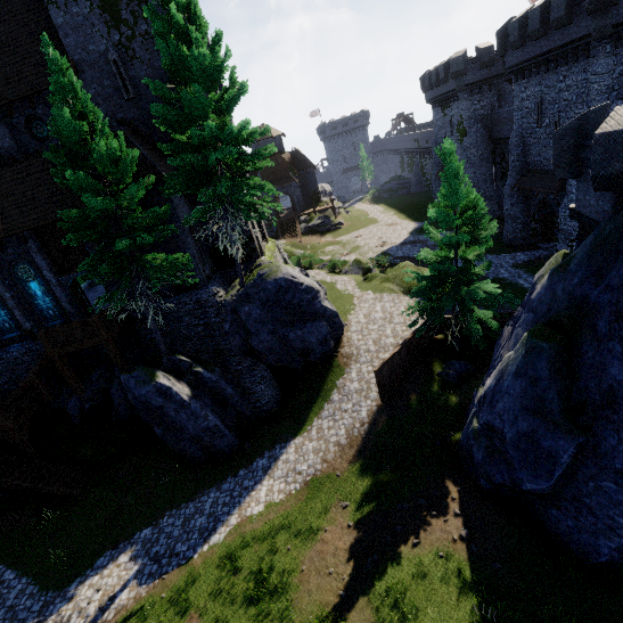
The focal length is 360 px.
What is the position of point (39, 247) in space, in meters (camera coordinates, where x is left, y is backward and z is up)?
(14.76, -19.41, 3.42)

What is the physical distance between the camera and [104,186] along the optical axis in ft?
52.0

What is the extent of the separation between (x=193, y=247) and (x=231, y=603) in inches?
650

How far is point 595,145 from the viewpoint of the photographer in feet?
39.0

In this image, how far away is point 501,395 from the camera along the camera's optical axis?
13.2 metres

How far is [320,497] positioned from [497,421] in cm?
796

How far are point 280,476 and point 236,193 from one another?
43.5 ft

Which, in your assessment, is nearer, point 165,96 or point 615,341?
point 615,341

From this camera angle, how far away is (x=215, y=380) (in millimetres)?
19650

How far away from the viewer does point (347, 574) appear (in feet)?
41.1

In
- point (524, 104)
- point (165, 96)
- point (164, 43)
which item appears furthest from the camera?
point (524, 104)

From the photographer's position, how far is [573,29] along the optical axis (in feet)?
79.0

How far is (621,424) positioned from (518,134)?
2998 cm

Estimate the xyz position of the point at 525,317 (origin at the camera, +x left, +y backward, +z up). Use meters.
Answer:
(-8.43, -14.75, -0.26)

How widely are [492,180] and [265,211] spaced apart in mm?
38241

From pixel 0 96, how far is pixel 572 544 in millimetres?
31833

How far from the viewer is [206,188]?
16075 millimetres

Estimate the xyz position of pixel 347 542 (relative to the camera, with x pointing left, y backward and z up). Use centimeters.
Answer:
(-139, -1359, -892)

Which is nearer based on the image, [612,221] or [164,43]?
[612,221]

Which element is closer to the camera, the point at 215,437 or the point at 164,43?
the point at 164,43

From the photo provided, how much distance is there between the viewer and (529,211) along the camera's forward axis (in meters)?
33.8

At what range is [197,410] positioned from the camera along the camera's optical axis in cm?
1811

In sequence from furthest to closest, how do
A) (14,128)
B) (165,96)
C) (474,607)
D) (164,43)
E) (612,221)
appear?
(14,128)
(165,96)
(164,43)
(612,221)
(474,607)
